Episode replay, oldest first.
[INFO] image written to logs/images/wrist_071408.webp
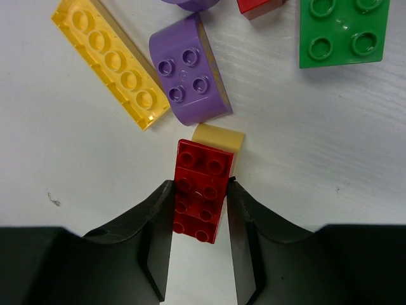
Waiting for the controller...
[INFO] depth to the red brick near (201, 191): 14 cm
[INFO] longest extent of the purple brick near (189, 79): 6 cm
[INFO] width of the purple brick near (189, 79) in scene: 3 cm
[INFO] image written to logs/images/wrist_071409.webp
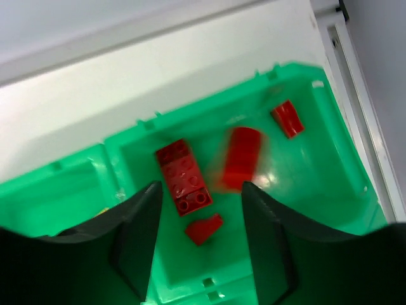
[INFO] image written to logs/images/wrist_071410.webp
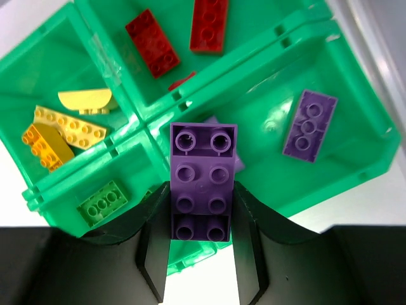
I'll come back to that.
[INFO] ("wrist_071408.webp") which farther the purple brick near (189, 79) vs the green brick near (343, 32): the purple brick
